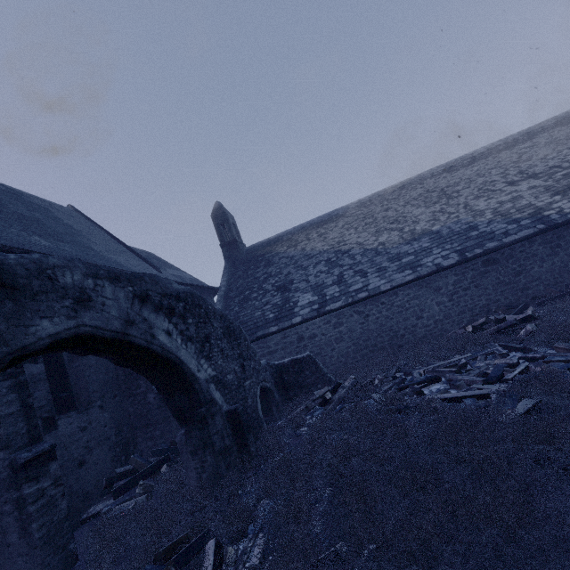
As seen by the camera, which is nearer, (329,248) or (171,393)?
(171,393)

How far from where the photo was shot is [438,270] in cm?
1170

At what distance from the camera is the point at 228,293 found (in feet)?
54.4

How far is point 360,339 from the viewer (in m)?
12.2

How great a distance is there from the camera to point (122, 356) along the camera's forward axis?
5.05 m

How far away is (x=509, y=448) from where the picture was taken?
11.8ft

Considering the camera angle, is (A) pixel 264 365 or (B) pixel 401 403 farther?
(A) pixel 264 365

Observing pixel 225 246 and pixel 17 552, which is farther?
pixel 225 246

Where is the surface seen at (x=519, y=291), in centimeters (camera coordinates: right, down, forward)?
(926, 26, 1124)

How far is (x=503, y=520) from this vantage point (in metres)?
2.77

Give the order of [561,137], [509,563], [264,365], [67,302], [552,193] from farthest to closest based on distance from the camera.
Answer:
1. [561,137]
2. [552,193]
3. [264,365]
4. [67,302]
5. [509,563]

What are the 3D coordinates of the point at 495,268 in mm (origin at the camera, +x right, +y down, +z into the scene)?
(8476, -663, 11469)

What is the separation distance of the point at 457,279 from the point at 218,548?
11.8 m

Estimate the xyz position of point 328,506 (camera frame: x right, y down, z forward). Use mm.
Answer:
(586, 3002, 3865)

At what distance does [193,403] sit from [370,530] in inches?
157

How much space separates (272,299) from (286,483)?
396 inches

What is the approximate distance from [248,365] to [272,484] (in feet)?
12.5

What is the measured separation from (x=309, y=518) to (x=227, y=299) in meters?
13.1

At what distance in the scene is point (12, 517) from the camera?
16.6 ft

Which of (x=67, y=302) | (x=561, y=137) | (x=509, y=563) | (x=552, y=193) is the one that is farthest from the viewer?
(x=561, y=137)

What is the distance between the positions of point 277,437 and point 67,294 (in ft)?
17.8

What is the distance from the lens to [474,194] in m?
14.6

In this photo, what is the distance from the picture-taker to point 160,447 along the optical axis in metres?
9.01
